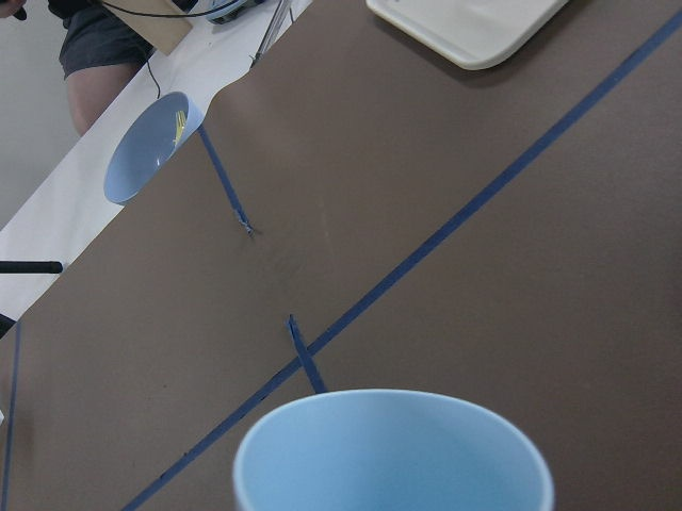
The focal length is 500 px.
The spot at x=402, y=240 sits 14.6in from the camera.
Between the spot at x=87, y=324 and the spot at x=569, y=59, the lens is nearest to the spot at x=569, y=59.
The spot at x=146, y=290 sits 21.8in from the camera.
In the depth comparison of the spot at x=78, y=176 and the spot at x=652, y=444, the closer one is the spot at x=652, y=444.
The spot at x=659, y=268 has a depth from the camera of 10.3in.
